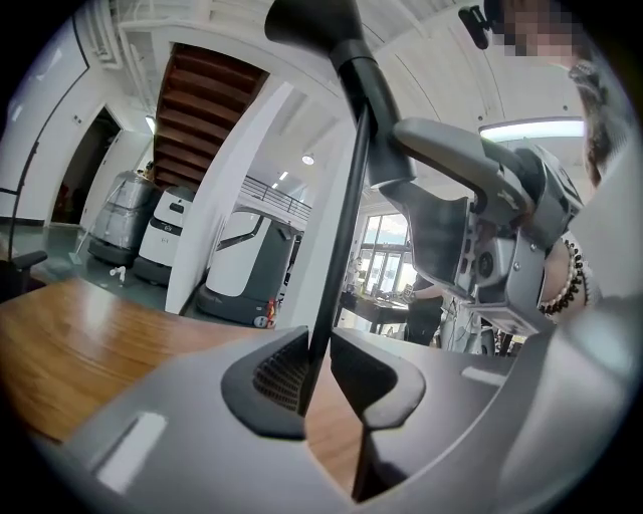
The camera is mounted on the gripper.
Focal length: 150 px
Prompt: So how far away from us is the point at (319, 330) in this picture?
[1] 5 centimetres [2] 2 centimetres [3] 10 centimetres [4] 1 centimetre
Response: 3

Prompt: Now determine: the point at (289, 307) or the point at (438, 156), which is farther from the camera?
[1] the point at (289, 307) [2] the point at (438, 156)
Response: 1

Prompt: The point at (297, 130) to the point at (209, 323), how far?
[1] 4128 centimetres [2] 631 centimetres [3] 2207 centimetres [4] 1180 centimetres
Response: 2

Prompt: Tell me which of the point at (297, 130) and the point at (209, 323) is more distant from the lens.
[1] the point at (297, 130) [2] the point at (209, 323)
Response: 1

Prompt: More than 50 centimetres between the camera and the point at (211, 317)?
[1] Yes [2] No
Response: 1

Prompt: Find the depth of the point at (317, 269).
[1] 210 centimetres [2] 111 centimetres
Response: 2

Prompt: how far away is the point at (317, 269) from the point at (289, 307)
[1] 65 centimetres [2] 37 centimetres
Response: 2

